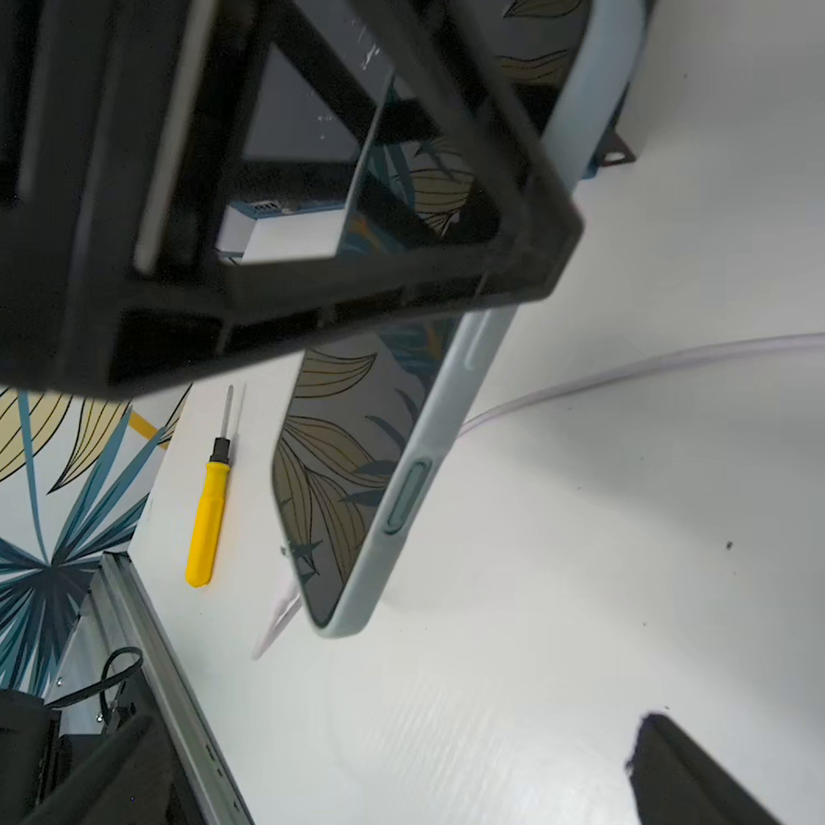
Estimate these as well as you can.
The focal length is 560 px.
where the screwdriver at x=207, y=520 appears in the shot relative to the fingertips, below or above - above
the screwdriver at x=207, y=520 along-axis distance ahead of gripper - 30.7cm
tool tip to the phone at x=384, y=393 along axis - 6.4cm
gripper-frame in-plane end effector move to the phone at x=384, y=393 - 0.4cm left; 3.3cm up
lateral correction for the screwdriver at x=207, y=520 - left
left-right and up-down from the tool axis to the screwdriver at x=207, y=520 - 15.6cm left; 17.6cm down
